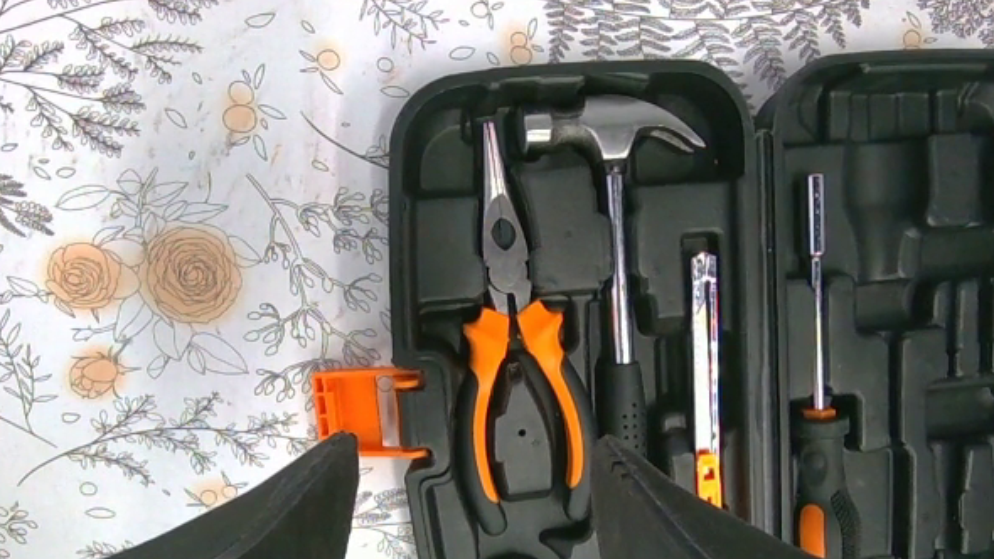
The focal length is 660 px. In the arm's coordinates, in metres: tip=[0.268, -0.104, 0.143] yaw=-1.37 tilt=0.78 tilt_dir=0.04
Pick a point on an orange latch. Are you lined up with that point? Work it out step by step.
Orange latch: pixel (366, 413)
Going straight down, the gripper lands at: (434, 386)
Gap right in the picture ≈ -0.026 m
Gap up in the picture ≈ -0.014 m
Picture right, in the arm's axes = (cos(yaw), sin(yaw)) = (cos(-1.37), sin(-1.37)) = (0.199, -0.980)
Picture up, in the arm's axes = (-sin(yaw), cos(yaw)) = (0.980, 0.199)
Move = gap right × picture right + gap up × picture up = -0.026 × (0.199, -0.980) + (-0.014) × (0.980, 0.199) = (-0.019, 0.023) m
New position = tip + move = (0.268, -0.104) + (-0.019, 0.023) = (0.249, -0.081) m
Distance to move = √((-0.019)² + 0.023²) = 0.030 m
Lined up (within 0.02 m)? 0.030 ≥ 0.02, so no
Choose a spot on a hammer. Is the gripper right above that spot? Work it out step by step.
Hammer: pixel (620, 241)
Going straight down, the gripper lands at: (434, 386)
Gap right in the picture ≈ 0.075 m
Gap up in the picture ≈ 0.056 m
Picture right, in the arm's axes = (cos(yaw), sin(yaw)) = (cos(-1.37), sin(-1.37)) = (0.199, -0.980)
Picture up, in the arm's axes = (-sin(yaw), cos(yaw)) = (0.980, 0.199)
Move = gap right × picture right + gap up × picture up = 0.075 × (0.199, -0.980) + 0.056 × (0.980, 0.199) = (0.070, -0.062) m
New position = tip + move = (0.268, -0.104) + (0.070, -0.062) = (0.338, -0.166) m
Distance to move = √(0.070² + (-0.062)²) = 0.094 m
Lined up (within 0.02 m)? 0.094 ≥ 0.02, so no
